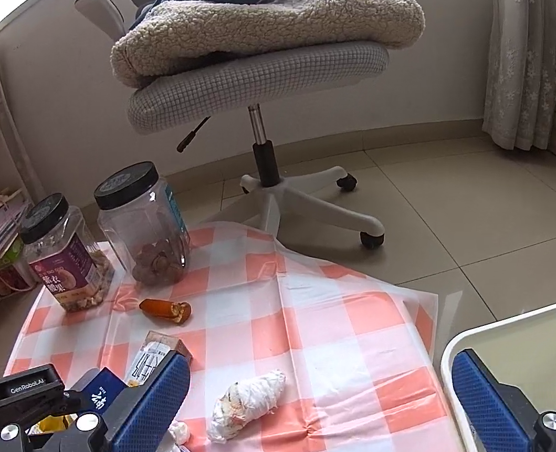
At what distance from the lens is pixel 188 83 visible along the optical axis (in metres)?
0.437

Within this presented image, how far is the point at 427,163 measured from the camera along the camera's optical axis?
113.6cm

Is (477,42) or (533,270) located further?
(477,42)

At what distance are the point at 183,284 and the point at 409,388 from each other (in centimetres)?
32.3

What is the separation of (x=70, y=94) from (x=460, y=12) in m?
1.613

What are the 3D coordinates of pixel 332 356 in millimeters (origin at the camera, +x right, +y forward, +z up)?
(52, 299, -129)

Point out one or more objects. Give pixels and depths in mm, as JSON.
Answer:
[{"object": "swivel chair", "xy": [260, 73], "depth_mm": 441}, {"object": "tiled floor", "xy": [506, 215], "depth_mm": 808}]

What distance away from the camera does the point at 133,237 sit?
0.403 m

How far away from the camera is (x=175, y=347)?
313mm

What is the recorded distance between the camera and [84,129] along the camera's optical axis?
3.692 feet

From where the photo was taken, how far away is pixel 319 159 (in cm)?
131.6

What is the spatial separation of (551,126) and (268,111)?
1213mm

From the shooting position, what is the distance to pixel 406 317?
1.056ft

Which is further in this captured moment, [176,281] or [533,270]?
[533,270]

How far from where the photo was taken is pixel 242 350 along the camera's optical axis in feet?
1.084

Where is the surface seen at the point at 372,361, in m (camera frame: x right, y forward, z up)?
(0.090, 0.284, -0.131)

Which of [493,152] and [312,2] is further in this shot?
[493,152]

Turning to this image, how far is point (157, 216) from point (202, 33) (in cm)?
27.9
